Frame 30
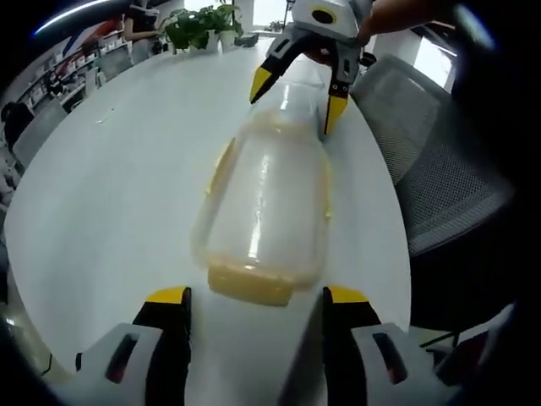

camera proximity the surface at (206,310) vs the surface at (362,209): the surface at (206,310)
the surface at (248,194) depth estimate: 17.1 cm
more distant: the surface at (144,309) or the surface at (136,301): the surface at (136,301)
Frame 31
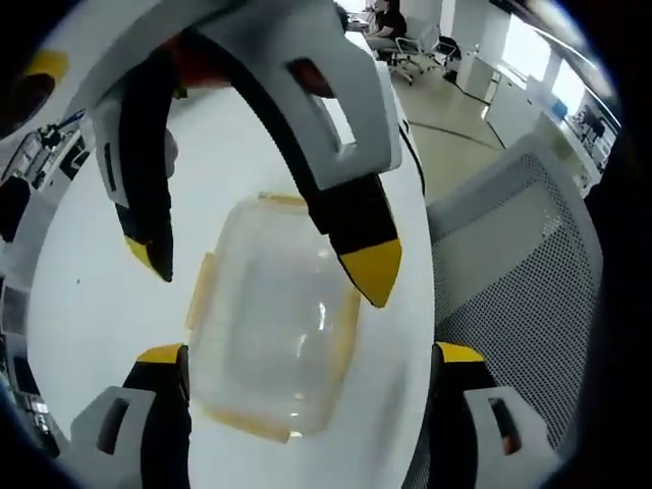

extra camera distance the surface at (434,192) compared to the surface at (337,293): 107.9 cm
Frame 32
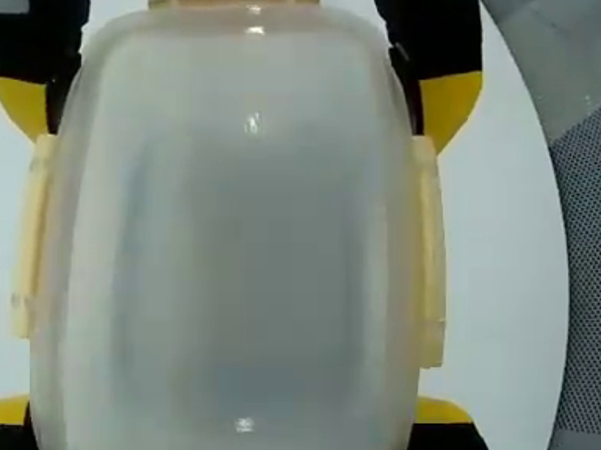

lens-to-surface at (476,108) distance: 18.8 cm
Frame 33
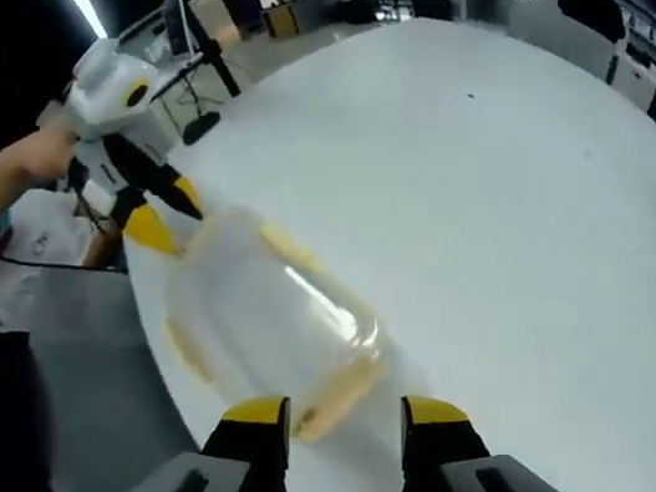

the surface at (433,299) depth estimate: 20.6 cm
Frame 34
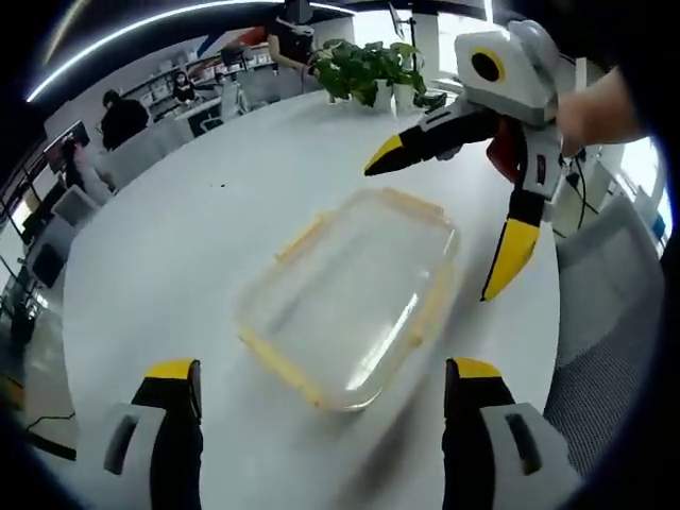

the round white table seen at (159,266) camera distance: 27.3 cm
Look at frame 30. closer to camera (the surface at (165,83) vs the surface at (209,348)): the surface at (209,348)
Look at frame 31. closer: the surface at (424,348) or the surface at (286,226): the surface at (424,348)
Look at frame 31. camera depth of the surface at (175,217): 26.1 cm
